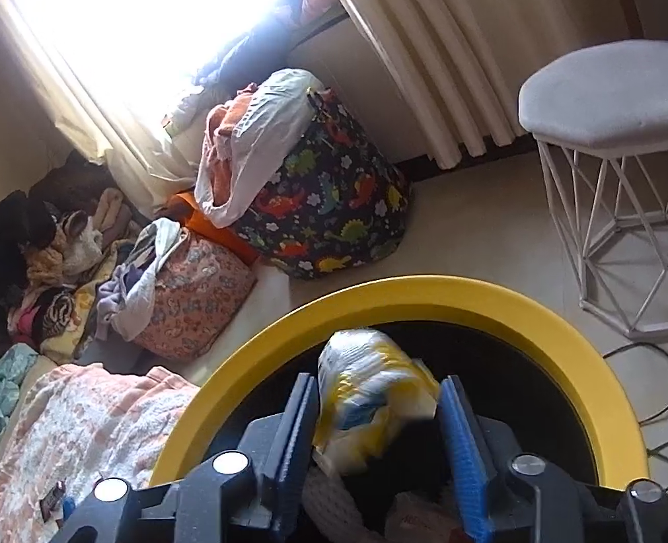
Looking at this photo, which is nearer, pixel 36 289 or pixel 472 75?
pixel 472 75

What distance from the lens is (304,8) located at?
42.89 inches

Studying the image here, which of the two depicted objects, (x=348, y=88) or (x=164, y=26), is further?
(x=164, y=26)

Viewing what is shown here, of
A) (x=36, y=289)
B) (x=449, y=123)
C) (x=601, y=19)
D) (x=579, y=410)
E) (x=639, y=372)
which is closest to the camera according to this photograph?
(x=579, y=410)

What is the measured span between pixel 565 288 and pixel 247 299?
116.3 cm

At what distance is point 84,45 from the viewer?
1.30 meters

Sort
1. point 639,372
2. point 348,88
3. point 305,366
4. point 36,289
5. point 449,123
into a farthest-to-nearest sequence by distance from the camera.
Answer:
point 36,289 → point 348,88 → point 449,123 → point 639,372 → point 305,366

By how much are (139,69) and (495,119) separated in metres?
1.66

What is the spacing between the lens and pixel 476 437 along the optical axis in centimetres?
8.3

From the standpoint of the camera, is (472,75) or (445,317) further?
(472,75)

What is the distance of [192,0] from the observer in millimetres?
1578

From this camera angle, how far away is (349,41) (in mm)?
1100

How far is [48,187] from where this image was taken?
5.291 feet

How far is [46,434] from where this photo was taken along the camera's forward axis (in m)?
0.51

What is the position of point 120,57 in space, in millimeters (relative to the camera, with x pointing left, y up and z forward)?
(1019, 995, 1509)

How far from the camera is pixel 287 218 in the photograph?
3.693ft

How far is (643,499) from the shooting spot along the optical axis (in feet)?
0.18

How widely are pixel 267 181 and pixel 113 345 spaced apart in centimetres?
107.9

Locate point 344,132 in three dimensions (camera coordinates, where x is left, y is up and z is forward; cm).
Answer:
(-2.5, 40.1, 112.5)

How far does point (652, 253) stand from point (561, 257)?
0.23 m

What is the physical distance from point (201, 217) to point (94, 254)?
56.9cm

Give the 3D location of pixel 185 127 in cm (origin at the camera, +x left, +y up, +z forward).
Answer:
(65.6, 62.6, 161.7)

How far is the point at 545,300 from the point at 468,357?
68.0 centimetres
